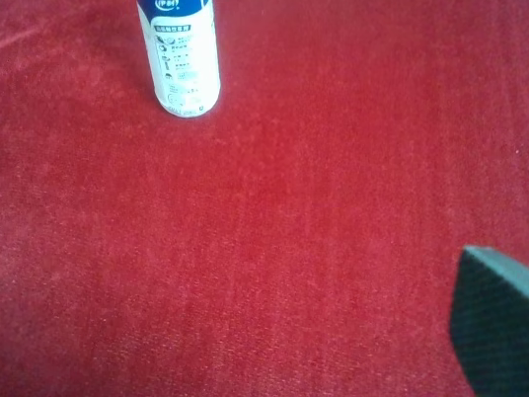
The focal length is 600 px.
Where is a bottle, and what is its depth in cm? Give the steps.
Pixel: (177, 33)
Endpoints: (140, 22), (213, 13)
Size in pixels = √((213 − 140)² + (22 − 13)²) = 74 px
Real size ≈ 4.8 cm
Depth = focal length × real size / size in pixels = 600 × 4.8 / 74 = 38.9 cm
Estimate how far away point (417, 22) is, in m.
0.52
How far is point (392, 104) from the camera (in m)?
0.47
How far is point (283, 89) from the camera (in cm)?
48.1
